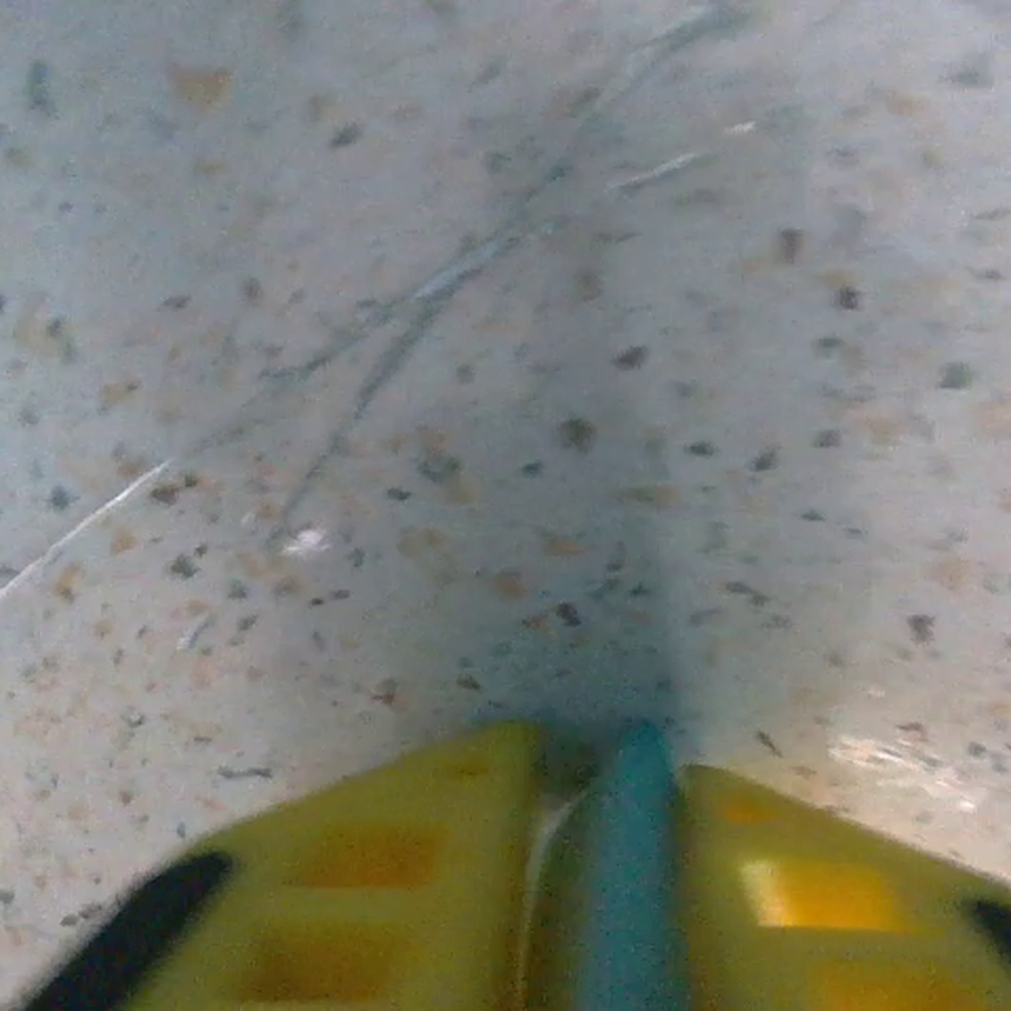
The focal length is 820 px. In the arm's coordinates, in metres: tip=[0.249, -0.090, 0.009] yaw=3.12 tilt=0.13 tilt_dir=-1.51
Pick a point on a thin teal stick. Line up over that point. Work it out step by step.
Thin teal stick: at (632, 896)
Spot straight below the gripper: (600, 805)
Error right in the image ≈ 0.004 m
Error up in the image ≈ 0.006 m (as if seen from straight overhead; perspective puts the point's pixel below the landing spot)
Image right, in the arm's axes = (cos(yaw), sin(yaw)) = (cos(3.12), sin(3.12)) = (-1.000, 0.022)
Image up, in the arm's axes = (-sin(yaw), cos(yaw)) = (-0.022, -1.000)
Move = error right * image right + error up * image up = 0.004 * (-1.000, 0.022) + 0.006 * (-0.022, -1.000) = (-0.004, -0.006) m
Goal = tip + move = (0.249, -0.090) + (-0.004, -0.006) = (0.245, -0.096) m
Distance to move = sqrt((-0.004)^2 + (-0.006)^2) = 0.007 m
Lined up to begin with (within 0.02 m)? 0.007 < 0.02, so yes
